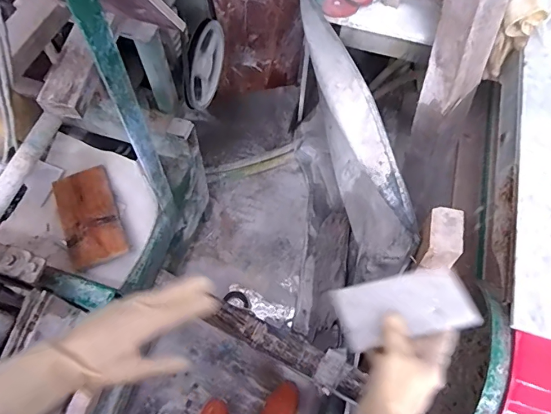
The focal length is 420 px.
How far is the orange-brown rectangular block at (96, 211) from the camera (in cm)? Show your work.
Edges: (75, 173), (103, 262)
Physical span: about 21.7 cm
Span in pixels = sqrt((103 - 75)^2 + (262 - 173)^2) = 93 px
Depth = focal length * physical span / span in pixels = 420 * 21.7 / 93 = 98.0 cm
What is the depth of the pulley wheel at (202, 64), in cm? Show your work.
Edges: (210, 19), (198, 110)
Physical span: about 21.9 cm
Span in pixels = sqrt((210 - 198)^2 + (110 - 19)^2) = 92 px
Depth = focal length * physical span / span in pixels = 420 * 21.9 / 92 = 100.0 cm
